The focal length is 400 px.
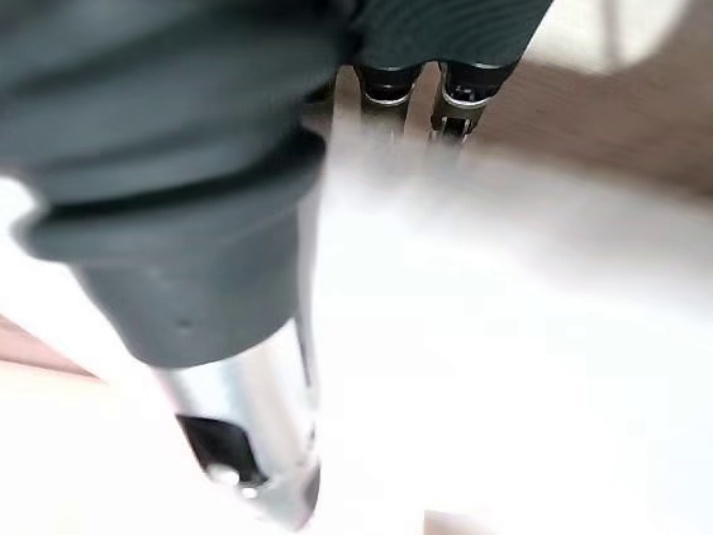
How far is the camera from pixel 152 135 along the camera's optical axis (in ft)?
0.208

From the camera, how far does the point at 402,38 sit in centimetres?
9.4

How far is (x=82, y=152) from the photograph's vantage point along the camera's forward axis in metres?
0.063

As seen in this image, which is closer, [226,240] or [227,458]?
[226,240]

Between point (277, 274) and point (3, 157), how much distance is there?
53mm

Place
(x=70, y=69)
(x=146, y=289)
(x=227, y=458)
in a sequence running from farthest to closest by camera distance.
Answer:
(x=227, y=458), (x=146, y=289), (x=70, y=69)

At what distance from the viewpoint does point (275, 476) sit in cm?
16.0

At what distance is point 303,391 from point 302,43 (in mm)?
100

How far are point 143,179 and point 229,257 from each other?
21 millimetres

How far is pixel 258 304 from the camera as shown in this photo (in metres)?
0.091

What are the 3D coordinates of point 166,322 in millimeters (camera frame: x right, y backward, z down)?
(-42, -85, 12)

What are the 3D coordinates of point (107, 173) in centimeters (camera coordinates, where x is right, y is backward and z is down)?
(-4.2, -6.6, -1.6)

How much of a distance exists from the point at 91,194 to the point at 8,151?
0.044 ft

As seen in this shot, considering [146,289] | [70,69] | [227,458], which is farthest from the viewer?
[227,458]

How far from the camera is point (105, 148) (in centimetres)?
6.3

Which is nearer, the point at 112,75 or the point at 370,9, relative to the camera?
the point at 112,75

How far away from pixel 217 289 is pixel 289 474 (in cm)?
11.8

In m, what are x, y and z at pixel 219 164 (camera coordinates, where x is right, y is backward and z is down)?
(-0.024, -0.069, -0.018)

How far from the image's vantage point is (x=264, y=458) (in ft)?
0.471

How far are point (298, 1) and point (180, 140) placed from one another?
28 millimetres

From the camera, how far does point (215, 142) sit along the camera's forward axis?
0.221 feet

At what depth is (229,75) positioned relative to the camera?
0.063 m
